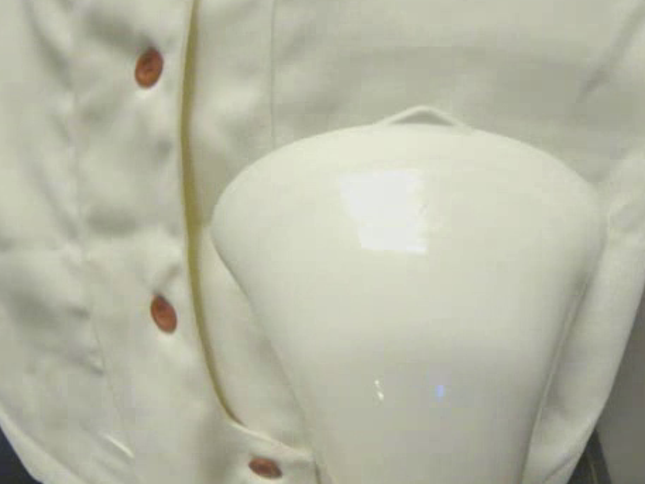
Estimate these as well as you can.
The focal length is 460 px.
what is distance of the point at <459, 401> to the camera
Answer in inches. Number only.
3.6
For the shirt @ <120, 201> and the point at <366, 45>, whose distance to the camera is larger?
shirt @ <120, 201>
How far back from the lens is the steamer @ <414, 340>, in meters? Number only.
0.096
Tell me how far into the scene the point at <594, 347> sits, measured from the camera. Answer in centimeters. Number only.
13.8
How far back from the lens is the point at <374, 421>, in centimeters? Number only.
9.5
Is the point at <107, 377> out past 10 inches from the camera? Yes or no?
No.
